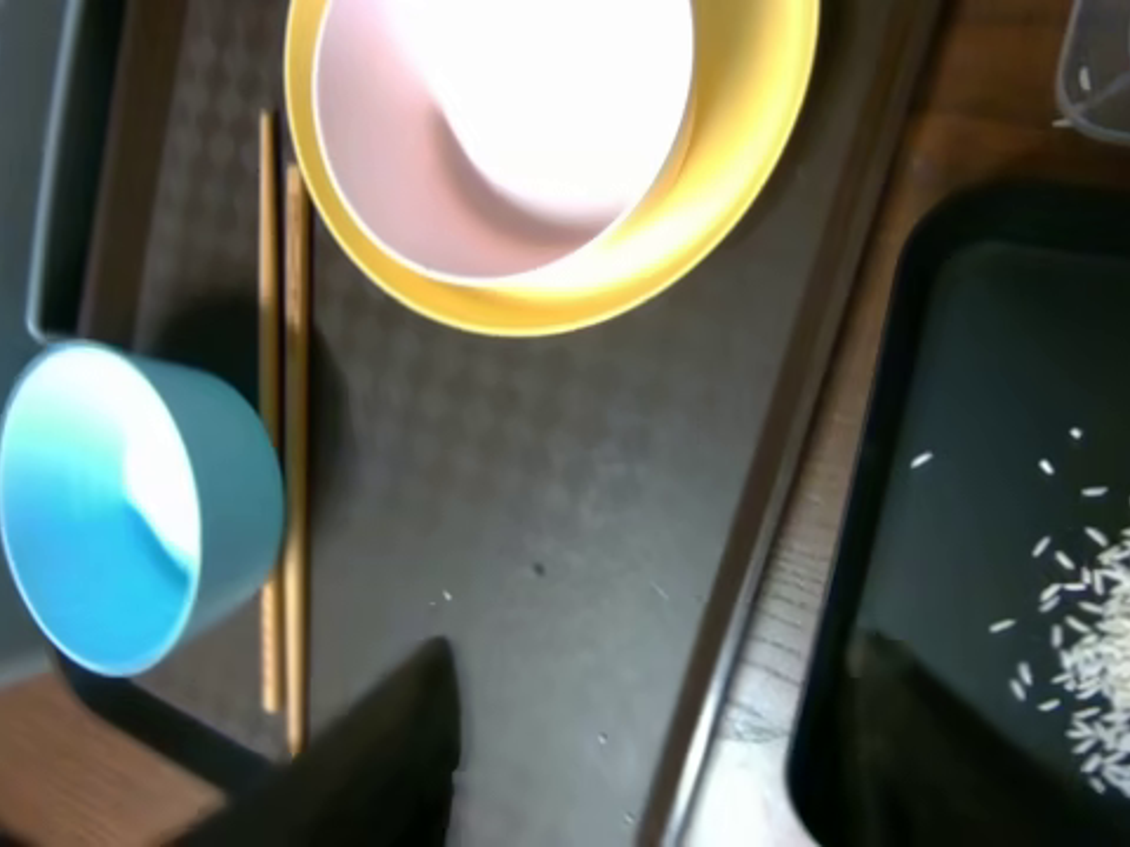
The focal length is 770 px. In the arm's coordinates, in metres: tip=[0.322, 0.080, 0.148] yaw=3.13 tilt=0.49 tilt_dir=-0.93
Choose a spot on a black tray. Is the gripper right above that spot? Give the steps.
Black tray: at (1069, 290)
Going straight down, the gripper lands at: (795, 508)
Error right in the image ≈ 0.076 m
Error up in the image ≈ 0.067 m
Image right, in the arm's axes = (cos(yaw), sin(yaw)) = (cos(3.13), sin(3.13)) = (-1.000, 0.012)
Image up, in the arm's axes = (-sin(yaw), cos(yaw)) = (-0.012, -1.000)
Move = error right * image right + error up * image up = 0.076 * (-1.000, 0.012) + 0.067 * (-0.012, -1.000) = (-0.077, -0.066) m
New position = tip + move = (0.322, 0.080) + (-0.077, -0.066) = (0.245, 0.014) m
Length of the move = sqrt((-0.077)^2 + (-0.066)^2) = 0.101 m
Lined up (within 0.02 m)? 0.101 >= 0.02, so no
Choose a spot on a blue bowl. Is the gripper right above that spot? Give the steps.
Blue bowl: at (140, 483)
Going straight down, the gripper lands at: (795, 508)
Error right in the image ≈ -0.281 m
Error up in the image ≈ -0.004 m
Image right, in the arm's axes = (cos(yaw), sin(yaw)) = (cos(3.13), sin(3.13)) = (-1.000, 0.012)
Image up, in the arm's axes = (-sin(yaw), cos(yaw)) = (-0.012, -1.000)
Move = error right * image right + error up * image up = -0.281 * (-1.000, 0.012) + (-0.004) * (-0.012, -1.000) = (0.281, 0.001) m
New position = tip + move = (0.322, 0.080) + (0.281, 0.001) = (0.603, 0.081) m
Length of the move = sqrt(0.281^2 + 0.001^2) = 0.281 m
Lined up (within 0.02 m)? 0.281 >= 0.02, so no
